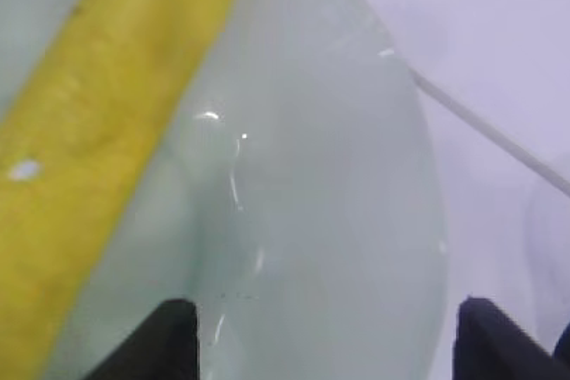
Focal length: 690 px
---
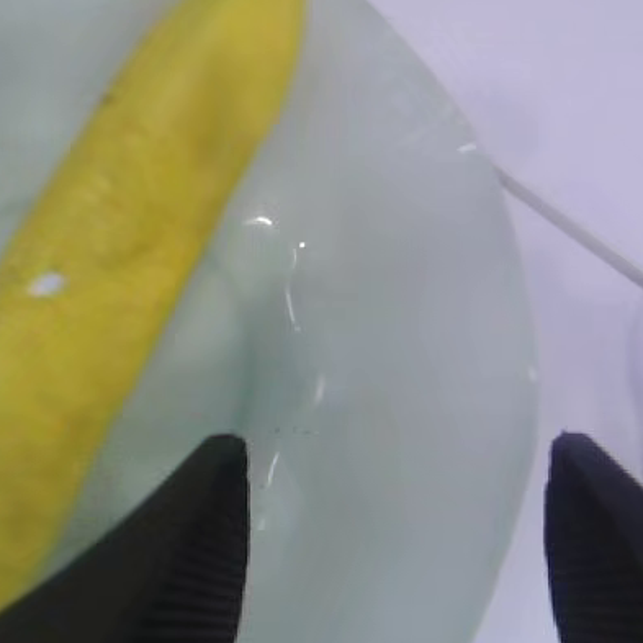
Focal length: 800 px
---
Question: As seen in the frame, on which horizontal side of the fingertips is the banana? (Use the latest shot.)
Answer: left

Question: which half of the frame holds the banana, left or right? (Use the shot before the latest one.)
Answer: left

